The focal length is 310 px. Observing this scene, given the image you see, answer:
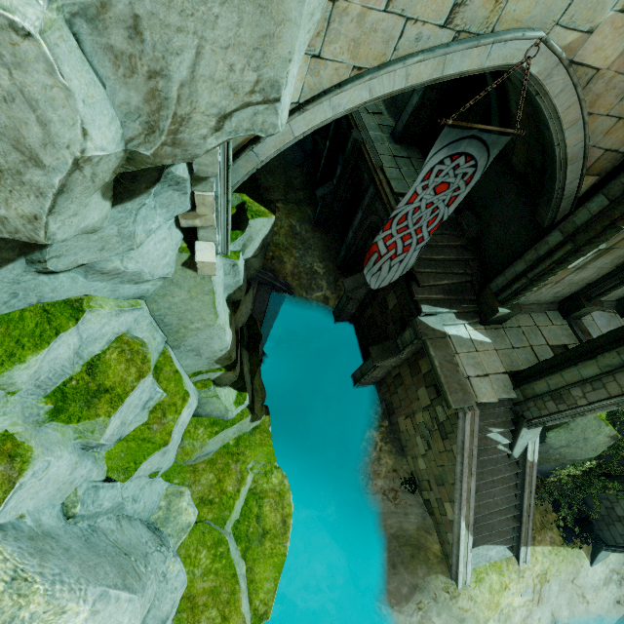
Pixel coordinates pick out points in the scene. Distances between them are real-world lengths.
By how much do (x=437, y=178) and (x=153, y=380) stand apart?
23.1ft

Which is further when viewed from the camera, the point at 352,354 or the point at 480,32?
the point at 352,354

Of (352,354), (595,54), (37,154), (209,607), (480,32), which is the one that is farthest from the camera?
(352,354)

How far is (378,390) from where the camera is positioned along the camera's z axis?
14211mm

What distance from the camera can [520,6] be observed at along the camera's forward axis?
445 centimetres

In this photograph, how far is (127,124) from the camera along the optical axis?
2.53 m

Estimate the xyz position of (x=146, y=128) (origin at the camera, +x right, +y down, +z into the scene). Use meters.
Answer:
(-1.37, -1.52, 2.59)

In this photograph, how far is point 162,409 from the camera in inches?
241

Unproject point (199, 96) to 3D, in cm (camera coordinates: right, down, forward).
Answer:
(-88, -169, 245)

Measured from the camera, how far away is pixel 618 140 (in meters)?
6.94

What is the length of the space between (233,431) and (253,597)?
4072mm

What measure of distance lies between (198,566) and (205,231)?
7.74 metres

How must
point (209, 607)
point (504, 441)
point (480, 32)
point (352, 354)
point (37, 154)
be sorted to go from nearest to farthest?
1. point (37, 154)
2. point (480, 32)
3. point (209, 607)
4. point (504, 441)
5. point (352, 354)

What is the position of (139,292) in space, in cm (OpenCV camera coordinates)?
(-313, -35, 568)

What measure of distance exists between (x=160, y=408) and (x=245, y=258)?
385cm

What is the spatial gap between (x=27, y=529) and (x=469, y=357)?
10863 mm

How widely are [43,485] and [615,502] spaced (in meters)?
16.3

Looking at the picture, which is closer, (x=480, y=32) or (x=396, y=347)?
(x=480, y=32)

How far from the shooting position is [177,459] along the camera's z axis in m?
8.67

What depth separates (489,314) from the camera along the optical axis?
35.0 feet

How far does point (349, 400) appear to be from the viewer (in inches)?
562

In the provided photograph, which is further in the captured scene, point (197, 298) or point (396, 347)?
point (396, 347)

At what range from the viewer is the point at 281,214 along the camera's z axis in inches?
696
